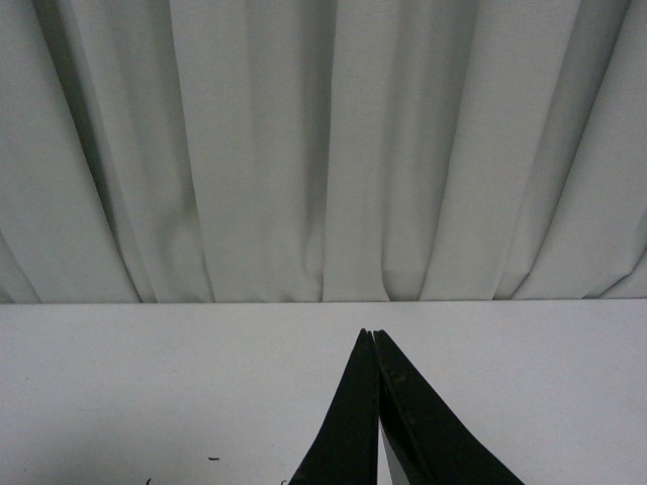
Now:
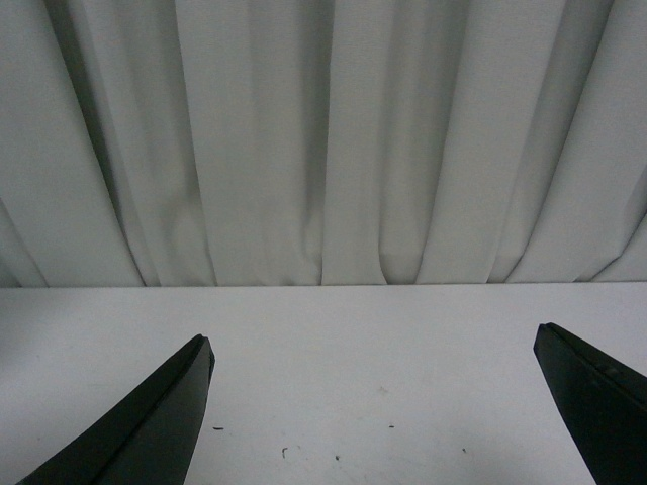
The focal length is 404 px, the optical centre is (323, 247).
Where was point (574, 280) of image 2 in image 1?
[583, 297]
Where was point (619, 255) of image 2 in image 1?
[629, 271]
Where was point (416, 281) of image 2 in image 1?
[419, 298]
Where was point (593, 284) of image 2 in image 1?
[603, 301]
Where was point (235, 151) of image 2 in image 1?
[233, 165]
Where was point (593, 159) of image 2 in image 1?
[605, 174]
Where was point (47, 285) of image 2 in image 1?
[39, 301]
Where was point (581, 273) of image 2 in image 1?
[591, 290]
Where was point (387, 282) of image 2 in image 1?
[390, 299]
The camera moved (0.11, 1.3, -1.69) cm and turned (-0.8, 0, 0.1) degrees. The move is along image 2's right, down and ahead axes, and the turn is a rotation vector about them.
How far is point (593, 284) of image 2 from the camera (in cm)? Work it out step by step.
Match in image 1: (603, 301)
Lens distortion: small
With the camera's turn undone = (603, 301) rotated by (0.8, 0, -0.1) degrees = (603, 295)
Parallax in y = 295 − 284 = 11 px
Pixels from centre = 295 − 247 = 48 px
Depth = (focal length × move down − pixels from centre × move ahead) ÷ parallax = (404 × 1.3 − 48 × (-1.69)) ÷ 11 = (525.2 − (-81.12)) ÷ 11 = 606.32 ÷ 11 = 55.1 cm
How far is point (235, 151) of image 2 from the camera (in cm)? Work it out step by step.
Match in image 1: (233, 165)
Lens distortion: small
With the camera's turn undone = (233, 165) rotated by (0.8, 0, -0.1) degrees = (233, 159)
Parallax in y = 159 − 151 = 8 px, too small to triangulate
Estimated depth ≈ 42.3 cm
